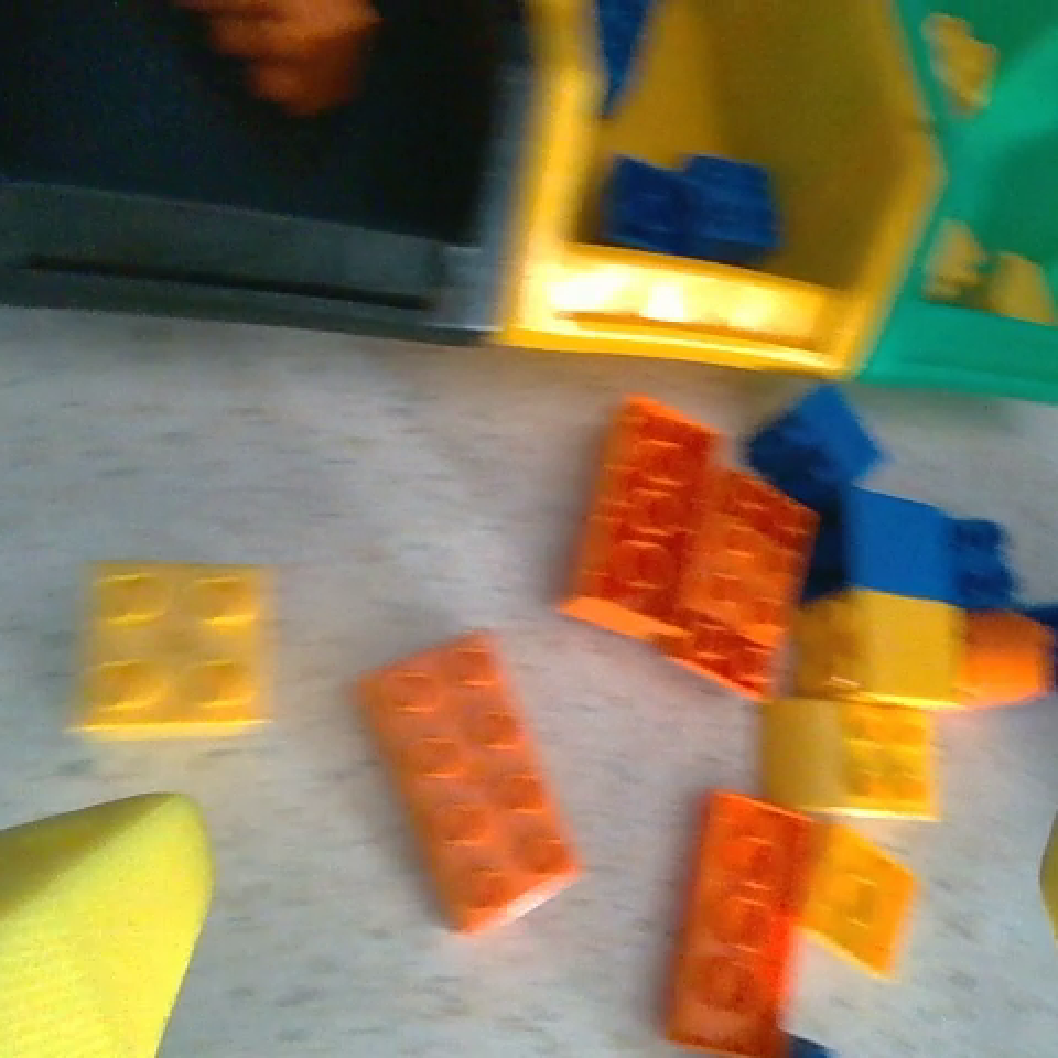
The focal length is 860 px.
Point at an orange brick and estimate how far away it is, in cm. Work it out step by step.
Location: (635, 556)
Edge pixels: (615, 631), (676, 412)
Span in the image = √((676 - 615)² + (631 - 412)²) = 227 px
True span ≈ 6.6 cm
Depth = focal length × true span / span in the image = 860 × 6.6 / 227 = 25.0 cm
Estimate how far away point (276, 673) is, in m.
0.206
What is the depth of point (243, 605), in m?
0.170
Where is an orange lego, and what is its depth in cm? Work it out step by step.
Location: (452, 739)
Edge pixels: (419, 656), (521, 912)
Span in the image = √((521 - 419)² + (912 - 656)²) = 276 px
True span ≈ 6.3 cm
Depth = focal length × true span / span in the image = 860 × 6.3 / 276 = 19.6 cm
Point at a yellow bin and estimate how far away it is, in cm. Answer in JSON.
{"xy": [792, 87], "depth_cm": 28.7}
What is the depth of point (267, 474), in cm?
21.7
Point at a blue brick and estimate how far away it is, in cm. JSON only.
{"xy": [732, 219], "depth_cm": 27.9}
